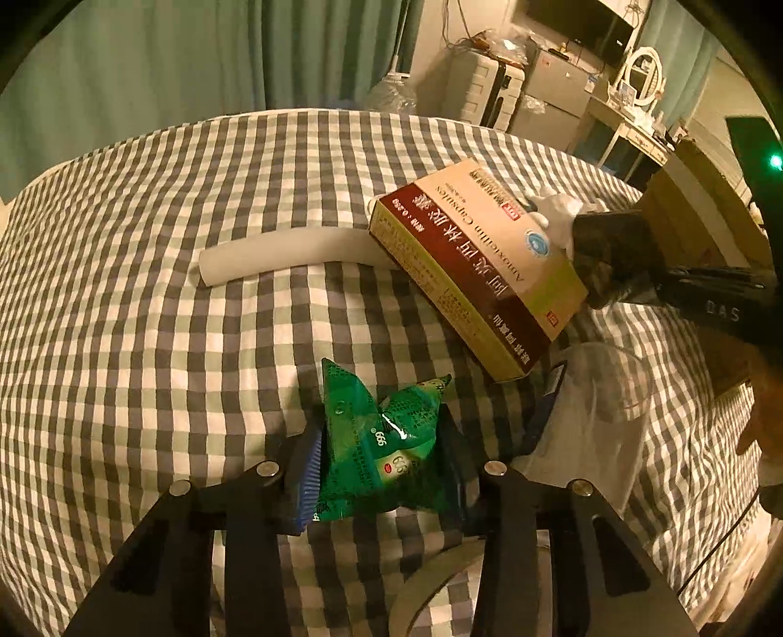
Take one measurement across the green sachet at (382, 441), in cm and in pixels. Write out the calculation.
Physical span ≈ 3.6 cm
Endpoints: (327, 439), (434, 444)
Apparent span = √((434 − 327)² + (444 − 439)²) = 107 px
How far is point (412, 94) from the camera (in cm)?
102.6
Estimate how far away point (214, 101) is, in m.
0.956
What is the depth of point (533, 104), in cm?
101.3
